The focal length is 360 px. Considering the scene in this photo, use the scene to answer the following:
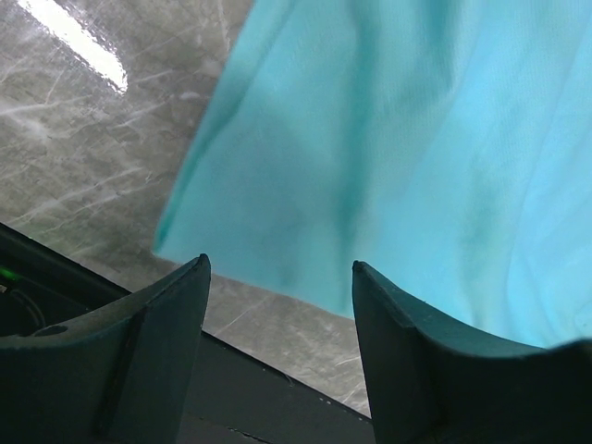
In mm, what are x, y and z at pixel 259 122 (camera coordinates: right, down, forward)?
(-17, -50, 177)

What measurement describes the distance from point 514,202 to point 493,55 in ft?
0.348

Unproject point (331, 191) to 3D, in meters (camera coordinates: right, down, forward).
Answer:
(0.021, -0.018, 0.207)

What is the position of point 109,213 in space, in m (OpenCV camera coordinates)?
(-0.094, -0.006, 0.182)

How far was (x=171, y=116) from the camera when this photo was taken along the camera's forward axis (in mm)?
166

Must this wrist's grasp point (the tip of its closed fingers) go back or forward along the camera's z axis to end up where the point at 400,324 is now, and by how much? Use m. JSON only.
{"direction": "back", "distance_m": 0.065}

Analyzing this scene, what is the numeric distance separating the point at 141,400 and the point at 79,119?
12.7 cm

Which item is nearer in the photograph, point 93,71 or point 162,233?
point 93,71

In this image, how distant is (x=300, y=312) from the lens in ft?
0.827

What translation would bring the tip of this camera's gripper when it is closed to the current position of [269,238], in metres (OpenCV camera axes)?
(-0.009, -0.010, 0.064)

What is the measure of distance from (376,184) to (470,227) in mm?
87

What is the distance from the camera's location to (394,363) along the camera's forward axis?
8.9 centimetres

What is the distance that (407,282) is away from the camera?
0.863 feet

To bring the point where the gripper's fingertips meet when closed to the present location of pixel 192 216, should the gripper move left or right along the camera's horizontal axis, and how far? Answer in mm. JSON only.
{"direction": "left", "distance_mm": 49}

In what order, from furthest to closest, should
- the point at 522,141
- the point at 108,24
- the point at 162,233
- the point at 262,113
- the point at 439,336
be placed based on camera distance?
the point at 522,141, the point at 162,233, the point at 262,113, the point at 108,24, the point at 439,336

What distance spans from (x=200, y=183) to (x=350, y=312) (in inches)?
5.72

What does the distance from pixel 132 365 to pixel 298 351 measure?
206 millimetres

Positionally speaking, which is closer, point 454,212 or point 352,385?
point 454,212

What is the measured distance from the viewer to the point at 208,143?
17.7cm

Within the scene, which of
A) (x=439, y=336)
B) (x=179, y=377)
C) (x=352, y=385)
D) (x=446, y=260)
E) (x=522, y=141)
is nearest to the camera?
(x=439, y=336)

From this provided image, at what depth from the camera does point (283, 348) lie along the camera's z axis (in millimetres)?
267

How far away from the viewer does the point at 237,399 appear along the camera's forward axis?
0.911 feet

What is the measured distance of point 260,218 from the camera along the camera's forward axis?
8.08 inches

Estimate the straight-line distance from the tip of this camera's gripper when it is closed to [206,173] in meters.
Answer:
0.068

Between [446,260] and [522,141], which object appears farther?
[446,260]

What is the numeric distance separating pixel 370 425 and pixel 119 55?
0.371 meters

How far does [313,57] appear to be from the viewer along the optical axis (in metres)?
0.167
